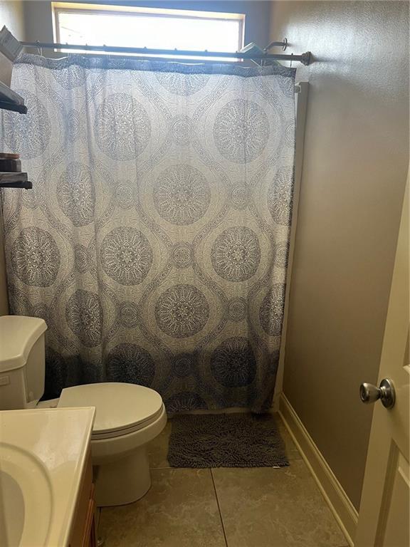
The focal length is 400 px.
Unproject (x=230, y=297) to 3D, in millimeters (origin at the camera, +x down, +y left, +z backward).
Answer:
(131, -142, -2199)

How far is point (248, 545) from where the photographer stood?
1563 mm

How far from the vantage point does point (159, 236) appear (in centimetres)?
207

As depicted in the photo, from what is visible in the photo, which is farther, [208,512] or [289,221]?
[289,221]

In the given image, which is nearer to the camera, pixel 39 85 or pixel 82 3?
pixel 39 85

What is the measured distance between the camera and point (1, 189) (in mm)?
1925

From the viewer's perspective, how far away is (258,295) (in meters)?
2.21

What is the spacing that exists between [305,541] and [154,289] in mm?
1301

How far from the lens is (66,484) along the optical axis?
83cm

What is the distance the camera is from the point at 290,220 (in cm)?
211

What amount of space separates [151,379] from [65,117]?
4.71 feet

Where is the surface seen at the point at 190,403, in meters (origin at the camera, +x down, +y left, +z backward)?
(0.76, 0.09, -2.35)

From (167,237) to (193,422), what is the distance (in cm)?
108

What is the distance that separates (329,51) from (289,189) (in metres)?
0.63

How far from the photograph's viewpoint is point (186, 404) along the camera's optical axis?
235cm

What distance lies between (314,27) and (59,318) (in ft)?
6.18

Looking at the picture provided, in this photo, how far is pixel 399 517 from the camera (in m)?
0.89

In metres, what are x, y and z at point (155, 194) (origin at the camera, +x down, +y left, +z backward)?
(-0.40, 0.25, -2.02)

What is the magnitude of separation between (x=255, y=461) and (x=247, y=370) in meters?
0.50

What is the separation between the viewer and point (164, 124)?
1956mm

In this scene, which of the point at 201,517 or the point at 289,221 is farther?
the point at 289,221
